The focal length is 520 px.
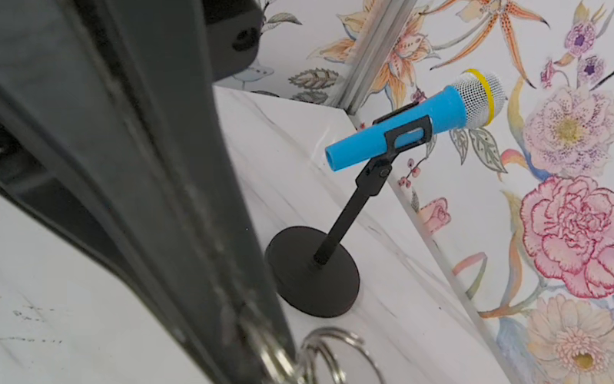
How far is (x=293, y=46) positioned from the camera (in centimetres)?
85.8

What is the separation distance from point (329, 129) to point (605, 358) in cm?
49.5

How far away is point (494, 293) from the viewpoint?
0.686m

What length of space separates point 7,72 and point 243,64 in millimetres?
82

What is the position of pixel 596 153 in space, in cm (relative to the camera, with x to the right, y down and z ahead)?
(34.3, -4.3, 58.6)

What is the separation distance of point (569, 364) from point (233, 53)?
24.07 inches

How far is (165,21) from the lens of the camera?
0.076 m

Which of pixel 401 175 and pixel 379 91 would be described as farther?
pixel 379 91

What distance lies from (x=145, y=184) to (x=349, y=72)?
2.903 ft

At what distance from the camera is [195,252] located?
0.072 meters

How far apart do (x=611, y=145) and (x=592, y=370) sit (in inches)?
9.71

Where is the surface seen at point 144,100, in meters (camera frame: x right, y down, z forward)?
(-0.022, -0.012, 0.074)

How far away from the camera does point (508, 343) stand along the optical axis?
66.3cm

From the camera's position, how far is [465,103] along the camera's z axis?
0.466 metres

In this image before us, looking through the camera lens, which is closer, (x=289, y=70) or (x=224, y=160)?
(x=224, y=160)

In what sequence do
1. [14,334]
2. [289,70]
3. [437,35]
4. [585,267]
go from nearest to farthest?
1. [14,334]
2. [585,267]
3. [437,35]
4. [289,70]

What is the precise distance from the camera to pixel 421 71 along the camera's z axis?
32.59 inches

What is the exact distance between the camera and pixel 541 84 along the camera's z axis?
0.653 m

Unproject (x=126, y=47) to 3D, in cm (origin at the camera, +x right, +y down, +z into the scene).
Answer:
(-2.4, -1.8, 7.4)

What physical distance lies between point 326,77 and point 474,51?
0.274 meters

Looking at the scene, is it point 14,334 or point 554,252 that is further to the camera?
point 554,252

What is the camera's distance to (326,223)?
26.23 inches

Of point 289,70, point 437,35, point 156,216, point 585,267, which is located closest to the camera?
point 156,216
